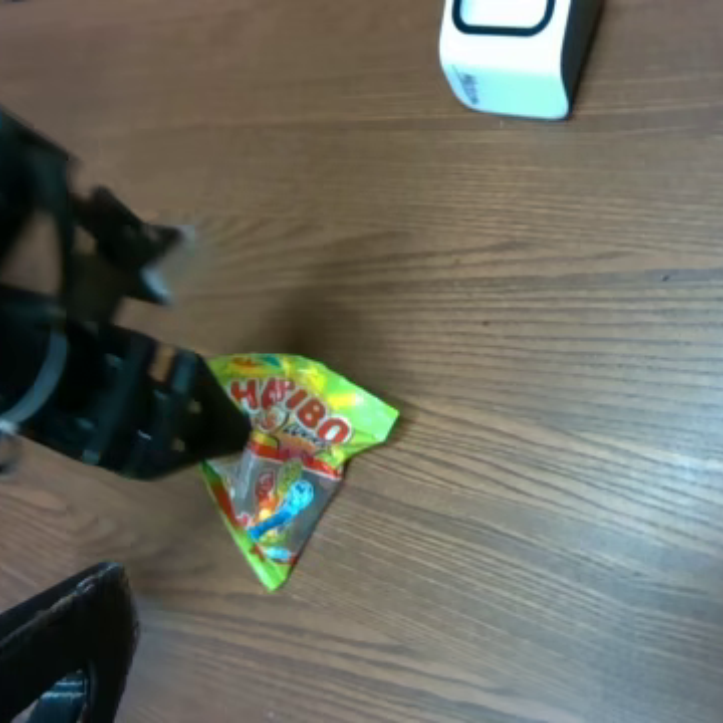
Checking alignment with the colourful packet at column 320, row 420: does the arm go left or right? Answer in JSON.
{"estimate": "left"}

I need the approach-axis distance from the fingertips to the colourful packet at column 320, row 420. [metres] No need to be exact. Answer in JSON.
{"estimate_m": 0.32}

